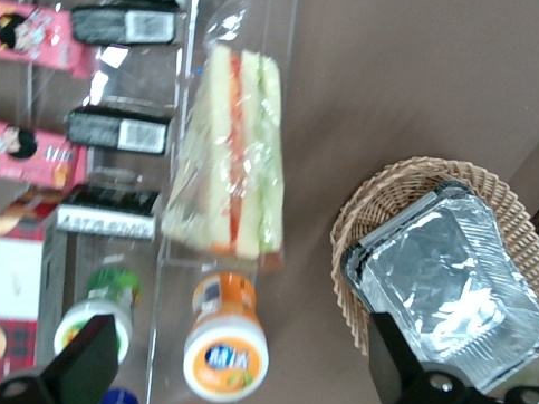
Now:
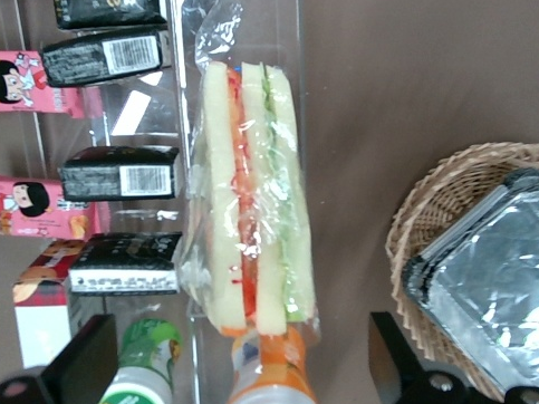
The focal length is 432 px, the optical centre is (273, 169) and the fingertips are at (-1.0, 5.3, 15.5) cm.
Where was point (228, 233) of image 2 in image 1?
[221, 178]
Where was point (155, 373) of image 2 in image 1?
[120, 310]
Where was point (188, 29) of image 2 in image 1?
[201, 15]
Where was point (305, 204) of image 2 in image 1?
[281, 168]
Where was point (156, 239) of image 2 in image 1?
[137, 194]
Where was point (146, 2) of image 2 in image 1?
out of view
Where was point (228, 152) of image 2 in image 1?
[226, 116]
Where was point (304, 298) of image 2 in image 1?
[274, 235]
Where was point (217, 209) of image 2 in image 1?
[214, 157]
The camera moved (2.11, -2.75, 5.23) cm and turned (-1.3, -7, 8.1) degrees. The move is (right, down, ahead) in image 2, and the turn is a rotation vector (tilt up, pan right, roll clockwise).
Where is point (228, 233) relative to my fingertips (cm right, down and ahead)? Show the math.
Match in image 1: (221, 178)
Lens distortion: small
Without the rotation = (221, 178) rotated by (1.3, 7, -8.1) degrees = (275, 172)
Shift in y = 172 - 233 = -61 px
Pixels from centre = 172 - 169 = 3 px
Depth = (focal length * move down - pixels from centre * move ahead) / shift = (432 * (-2.75) - 3 * 5.23) / (-61) = (-1188 - 15.69) / (-61) = -1203.69 / (-61) = 19.7 cm
Right of the camera = (x - centre x) * depth / focal length = (228 - 273) * 19.7 / 432 = -2.1 cm
Down from the camera = (y - centre y) * depth / focal length = (233 - 169) * 19.7 / 432 = 2.9 cm
Offset = (right, down, depth) - fingertips = (-2.1, 2.9, 19.7) - (-1.0, 5.3, 15.5) = (-1.1, -2.4, 4.2) cm
Between the fingers? no
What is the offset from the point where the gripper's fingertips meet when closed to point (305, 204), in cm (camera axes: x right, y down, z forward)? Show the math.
Match in image 1: (281, 168)
Lens distortion: small
Without the rotation = (281, 168) rotated by (1.3, 7, -8.1) degrees = (333, 153)
Shift in y = 153 - 204 = -51 px
Pixels from centre = 153 - 169 = -16 px
Depth = (focal length * move down - pixels from centre * move ahead) / shift = (432 * (-2.75) - (-16) * 5.23) / (-51) = (-1188 - (-83.68)) / (-51) = -1104.32 / (-51) = 21.7 cm
Right of the camera = (x - centre x) * depth / focal length = (305 - 273) * 21.7 / 432 = 1.6 cm
Down from the camera = (y - centre y) * depth / focal length = (204 - 169) * 21.7 / 432 = 1.8 cm
Offset = (right, down, depth) - fingertips = (1.6, 1.8, 21.7) - (-1.0, 5.3, 15.5) = (2.6, -3.5, 6.2) cm
Between the fingers? no
